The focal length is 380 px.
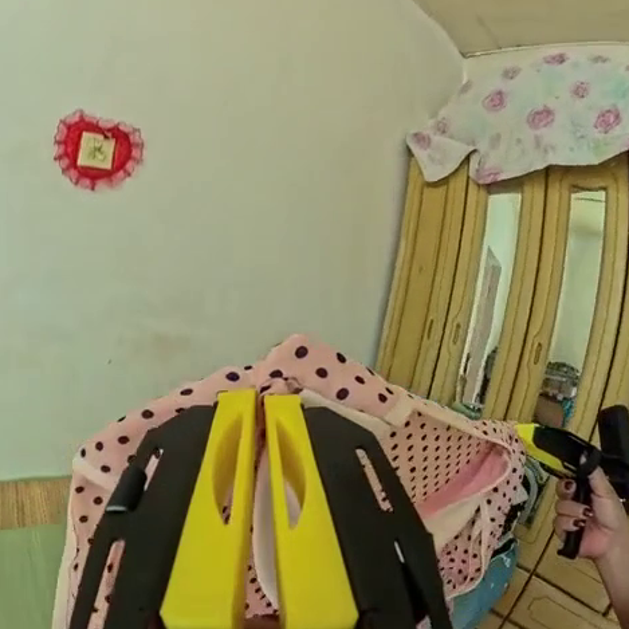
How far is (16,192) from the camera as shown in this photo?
91.5 centimetres

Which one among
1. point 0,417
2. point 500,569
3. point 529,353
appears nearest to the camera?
point 0,417

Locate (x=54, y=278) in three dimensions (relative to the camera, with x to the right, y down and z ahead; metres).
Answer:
(-0.796, -0.154, 1.016)

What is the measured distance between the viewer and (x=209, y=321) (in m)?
1.399

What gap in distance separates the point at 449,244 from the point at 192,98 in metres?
1.265

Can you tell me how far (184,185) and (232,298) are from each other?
0.458m

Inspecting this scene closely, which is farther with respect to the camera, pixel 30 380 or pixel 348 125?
pixel 348 125

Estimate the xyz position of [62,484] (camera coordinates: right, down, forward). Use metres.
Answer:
(-0.853, 0.540, 0.998)

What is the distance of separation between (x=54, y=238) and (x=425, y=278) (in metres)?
1.593

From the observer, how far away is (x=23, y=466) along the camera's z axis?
0.944 m

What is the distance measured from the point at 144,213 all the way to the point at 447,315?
4.428 ft

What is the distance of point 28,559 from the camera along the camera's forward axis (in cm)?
63.0

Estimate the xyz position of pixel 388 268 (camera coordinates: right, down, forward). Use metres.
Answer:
(0.392, -0.249, 2.035)

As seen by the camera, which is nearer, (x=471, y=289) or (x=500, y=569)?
(x=500, y=569)

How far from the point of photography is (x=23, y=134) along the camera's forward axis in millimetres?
905

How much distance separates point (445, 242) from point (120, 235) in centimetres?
141.7

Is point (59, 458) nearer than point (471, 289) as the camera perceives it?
Yes

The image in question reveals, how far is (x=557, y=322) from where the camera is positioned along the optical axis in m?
1.462

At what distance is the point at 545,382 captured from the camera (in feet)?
4.727

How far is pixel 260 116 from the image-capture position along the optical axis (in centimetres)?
143.9

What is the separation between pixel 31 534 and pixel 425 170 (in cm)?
225.4

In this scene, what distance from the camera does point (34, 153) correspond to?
93.6 cm

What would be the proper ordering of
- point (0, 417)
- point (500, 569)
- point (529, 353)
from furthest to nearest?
point (529, 353) > point (500, 569) > point (0, 417)
